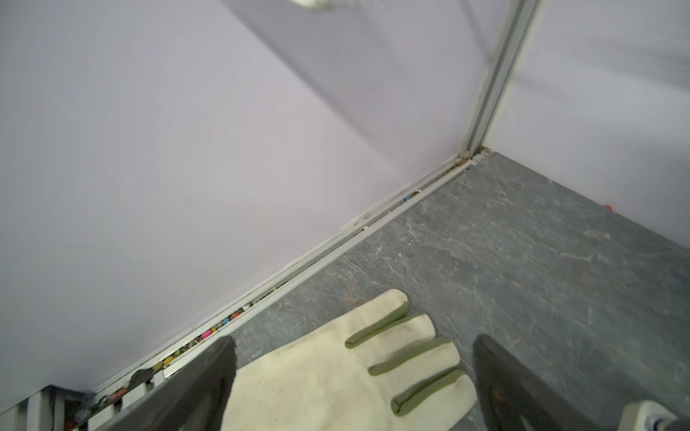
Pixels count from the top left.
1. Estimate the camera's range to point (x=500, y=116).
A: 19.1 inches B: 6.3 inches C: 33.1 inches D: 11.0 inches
A
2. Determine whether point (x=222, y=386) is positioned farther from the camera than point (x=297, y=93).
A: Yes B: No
B
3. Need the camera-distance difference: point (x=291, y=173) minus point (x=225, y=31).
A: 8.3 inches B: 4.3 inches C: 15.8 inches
B
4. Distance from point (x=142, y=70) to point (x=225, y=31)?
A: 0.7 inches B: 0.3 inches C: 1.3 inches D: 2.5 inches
D
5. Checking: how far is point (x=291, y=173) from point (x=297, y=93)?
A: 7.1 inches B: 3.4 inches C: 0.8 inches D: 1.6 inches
B
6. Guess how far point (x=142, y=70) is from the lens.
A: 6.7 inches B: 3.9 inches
A
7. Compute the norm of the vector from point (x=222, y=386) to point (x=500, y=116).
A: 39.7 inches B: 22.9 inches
B
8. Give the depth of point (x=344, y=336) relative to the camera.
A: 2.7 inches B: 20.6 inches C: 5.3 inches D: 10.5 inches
D
